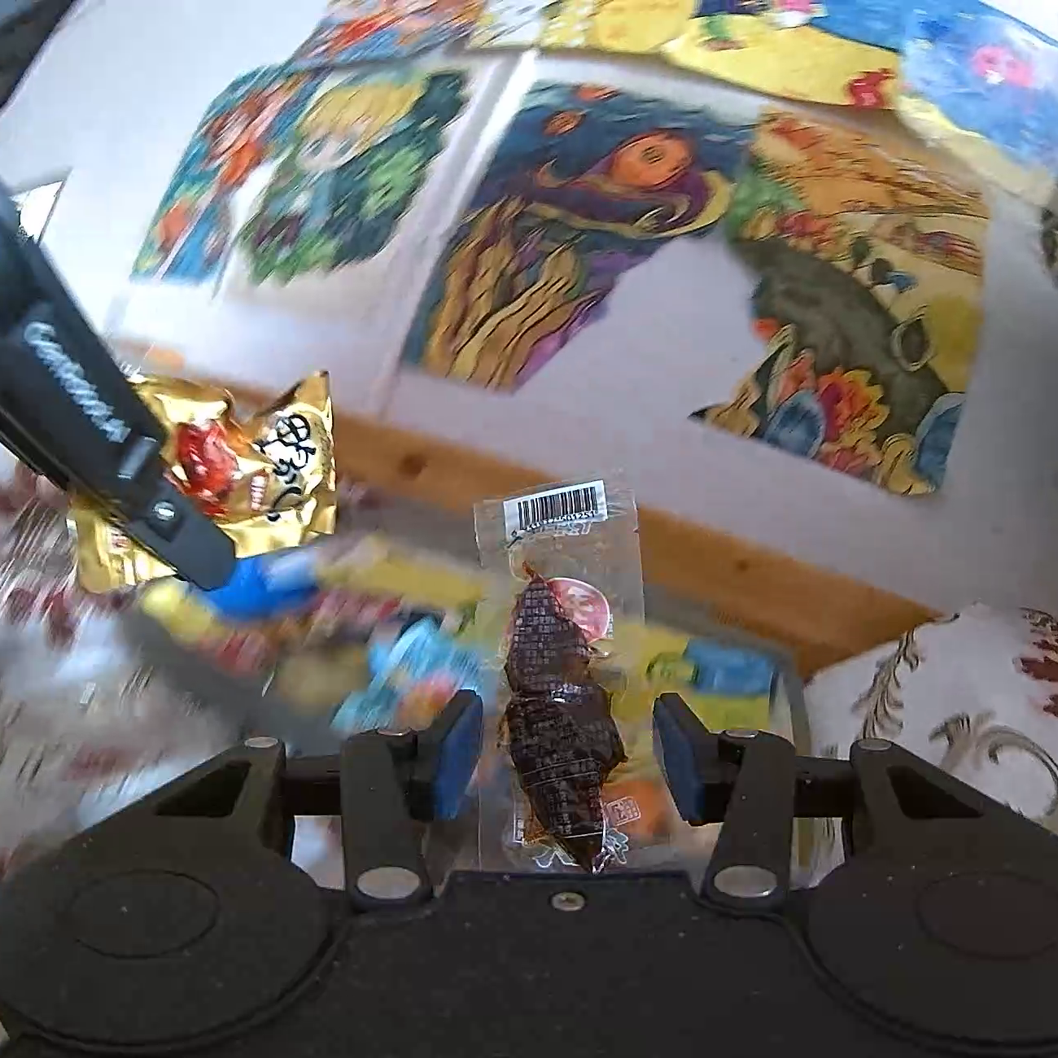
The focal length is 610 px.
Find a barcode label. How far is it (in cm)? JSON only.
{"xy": [577, 504], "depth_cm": 18.1}
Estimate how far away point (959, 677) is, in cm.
29.0
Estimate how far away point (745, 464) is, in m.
0.513
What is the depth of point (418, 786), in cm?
8.9
